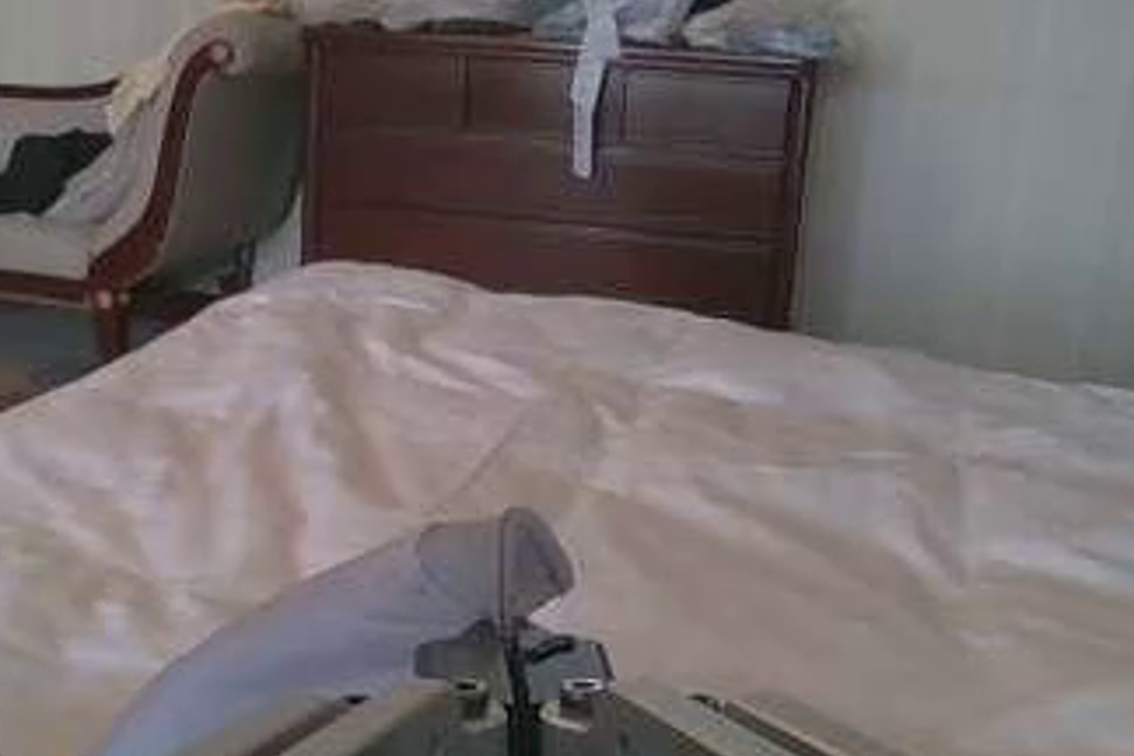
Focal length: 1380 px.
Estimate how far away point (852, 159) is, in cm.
340.2
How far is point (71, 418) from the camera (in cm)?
113.7
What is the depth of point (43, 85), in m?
4.04
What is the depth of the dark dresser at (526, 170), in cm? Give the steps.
Physical size ≈ 113.7 cm
Opposite edges: (310, 152), (798, 193)
Size in pixels = sqrt((798 - 310)^2 + (193 - 152)^2) = 490 px
Depth = focal length * physical size / size in pixels = 1380 * 113.7 / 490 = 320.2 cm
